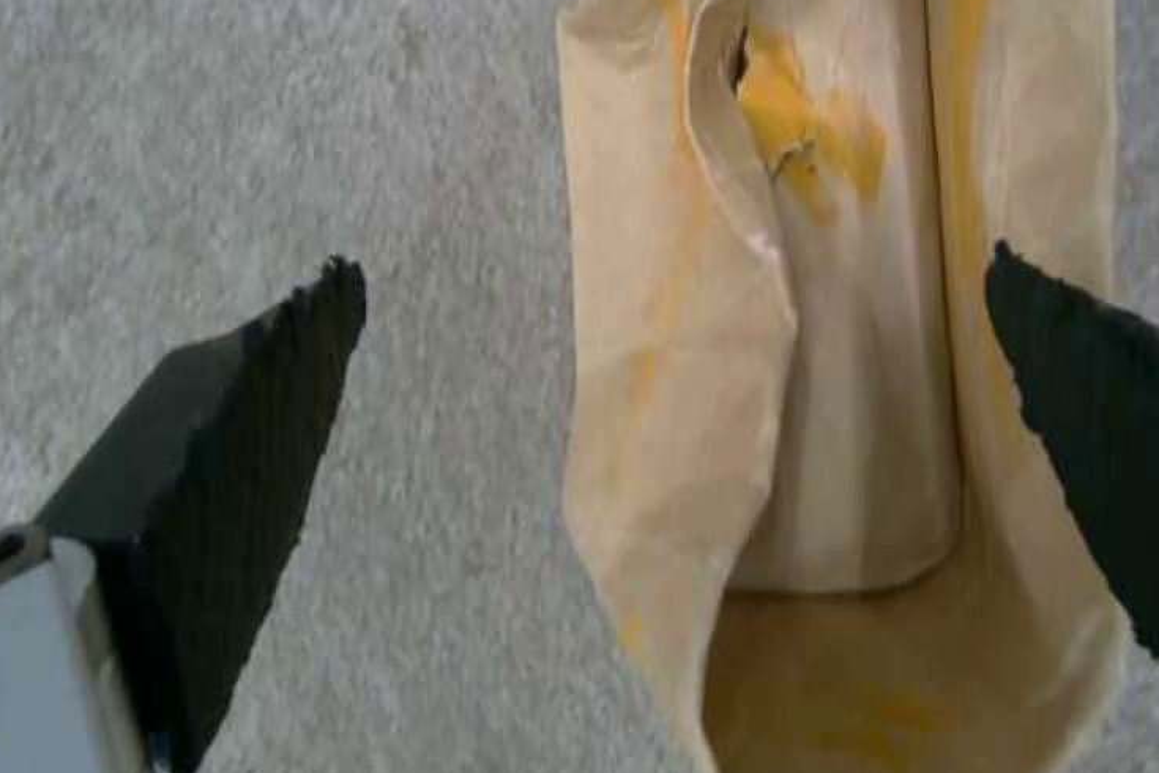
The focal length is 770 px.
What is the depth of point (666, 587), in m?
0.140
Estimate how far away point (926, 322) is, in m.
0.174
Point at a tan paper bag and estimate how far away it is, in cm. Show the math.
Location: (798, 429)
Edges: (574, 257), (1108, 250)
Size in the image = √((1108 - 574)² + (257 - 250)²) = 534 px
Physical size ≈ 11.8 cm
Depth = focal length · physical size / size in the image = 770 · 11.8 / 534 = 17.0 cm
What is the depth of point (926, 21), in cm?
17.3
